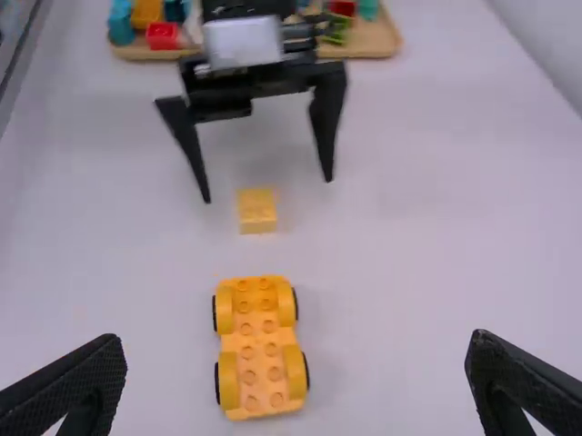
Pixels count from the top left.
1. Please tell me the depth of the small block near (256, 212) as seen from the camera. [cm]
30.2 cm
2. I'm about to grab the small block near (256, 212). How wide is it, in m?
0.033 m
